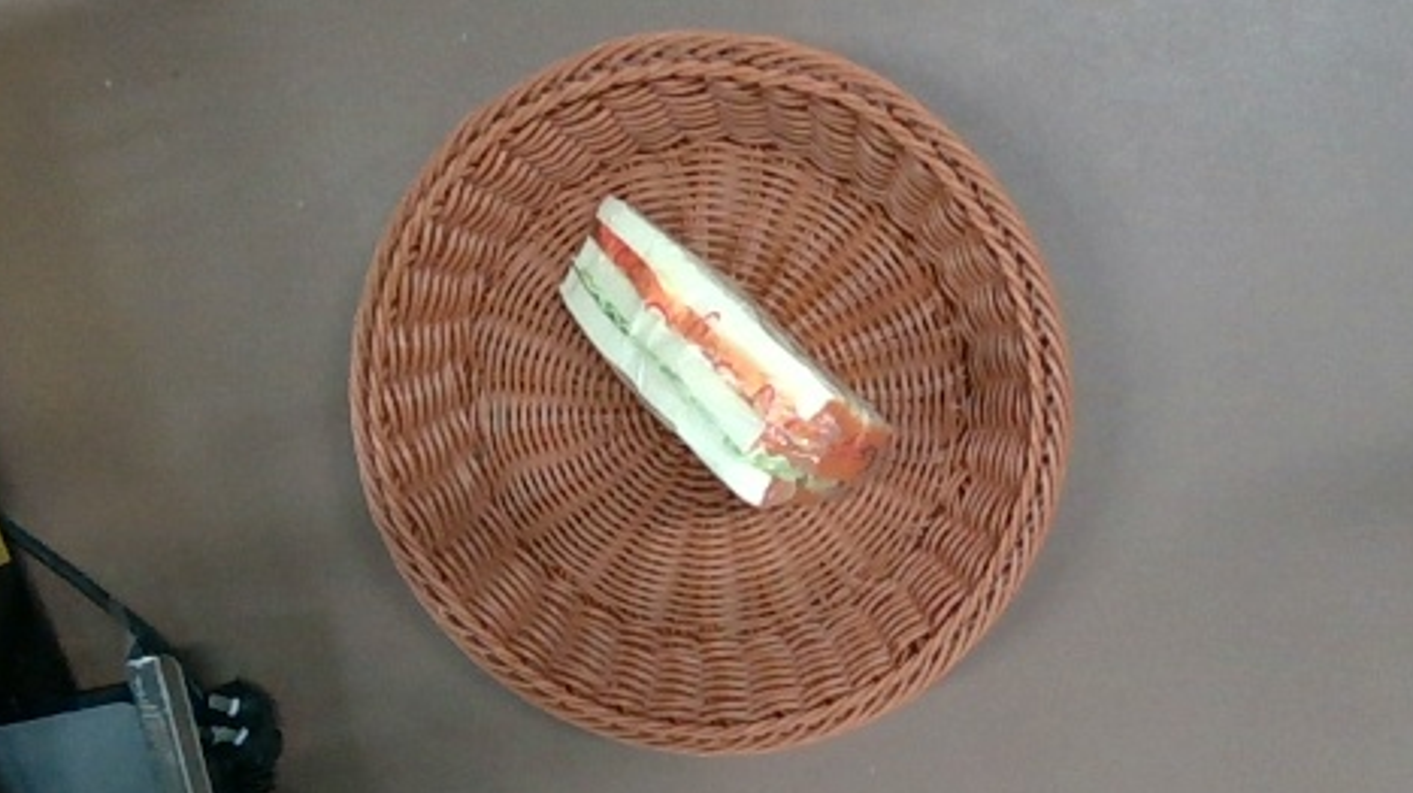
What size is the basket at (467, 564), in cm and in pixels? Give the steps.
Actual span ≈ 29.2 cm
Edge pixels: (547, 70), (872, 719)
Apparent span = √((872 - 547)² + (719 - 70)²) = 726 px
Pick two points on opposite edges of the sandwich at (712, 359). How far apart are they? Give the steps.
Actual span ≈ 5.4 cm
Edge pixels: (660, 419), (758, 309)
Apparent span = √((758 - 660)² + (419 - 309)²) = 147 px
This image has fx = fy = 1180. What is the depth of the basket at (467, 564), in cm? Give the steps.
Depth = focal length × actual span / apparent span = 1180 × 29.2 / 726 = 47.5 cm
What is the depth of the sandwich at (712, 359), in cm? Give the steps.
Depth = focal length × actual span / apparent span = 1180 × 5.4 / 147 = 43.3 cm
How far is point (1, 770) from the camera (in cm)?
50.2
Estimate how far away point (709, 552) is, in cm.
53.0
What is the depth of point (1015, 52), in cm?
48.5
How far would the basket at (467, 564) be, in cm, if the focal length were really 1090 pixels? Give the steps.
Depth = focal length × actual span / apparent span = 1090 × 29.2 / 726 = 43.8 cm
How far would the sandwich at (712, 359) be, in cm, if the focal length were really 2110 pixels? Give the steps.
Depth = focal length × actual span / apparent span = 2110 × 5.4 / 147 = 77.5 cm
